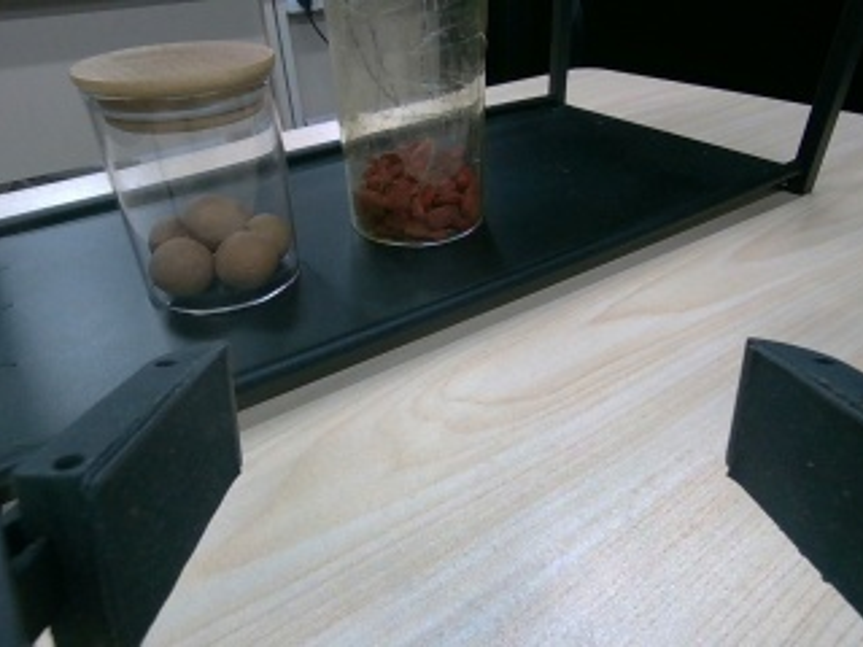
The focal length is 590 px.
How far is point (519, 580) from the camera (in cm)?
14.0
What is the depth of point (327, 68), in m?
1.63
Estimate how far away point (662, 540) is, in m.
0.15
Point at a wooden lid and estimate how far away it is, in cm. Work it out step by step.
Location: (168, 71)
Edge pixels: (71, 76), (270, 65)
Apparent size = sqrt((270 - 71)**2 + (76 - 65)**2) = 199 px
Physical size ~ 6.2 cm
Distance from the camera = focal length * physical size / apparent size = 590 * 6.2 / 199 = 18.4 cm
